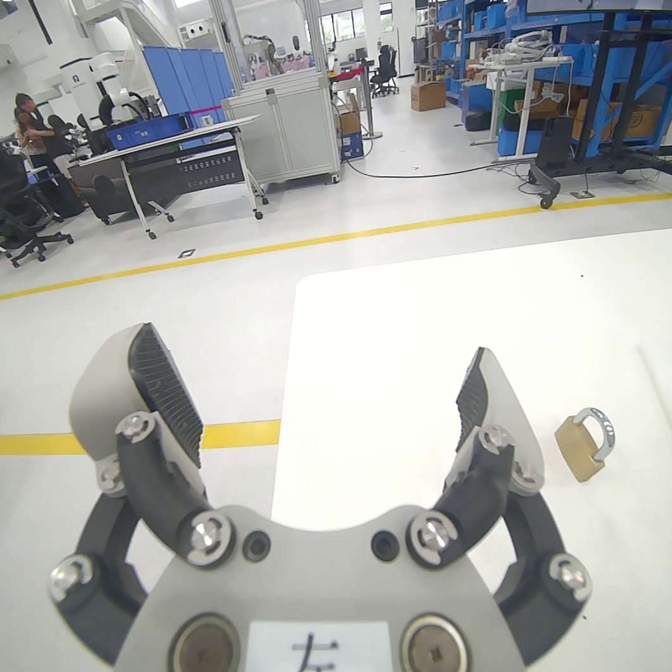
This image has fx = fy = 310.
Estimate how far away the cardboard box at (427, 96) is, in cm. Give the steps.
Actual size: about 58.5 cm
Endpoints: (411, 96), (445, 96)
Size in the image = 445 - 411 = 34 px
Depth = focal length * actual size / size in the image = 310 * 58.5 / 34 = 533.4 cm
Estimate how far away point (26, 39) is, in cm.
299.8
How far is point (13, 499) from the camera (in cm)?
111.4
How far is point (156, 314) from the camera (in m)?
1.889
